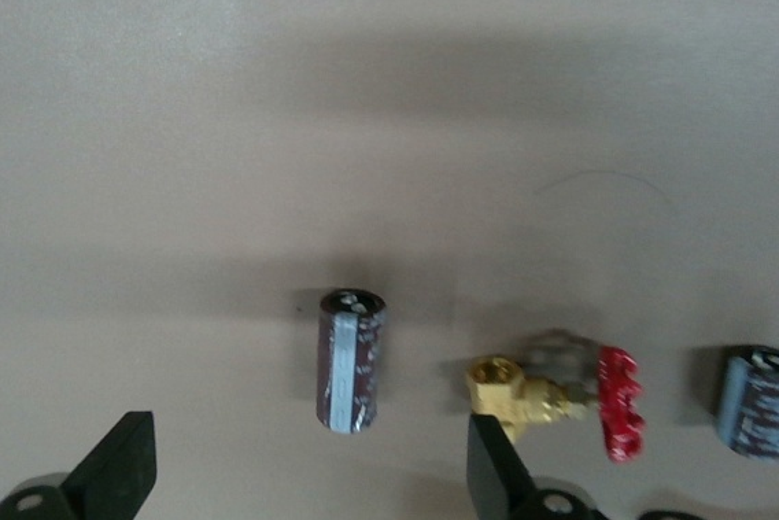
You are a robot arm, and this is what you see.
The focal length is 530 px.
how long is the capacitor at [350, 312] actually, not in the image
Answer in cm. It comes to about 6.7 centimetres.
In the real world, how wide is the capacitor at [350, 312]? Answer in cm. It's about 2.6 centimetres across.
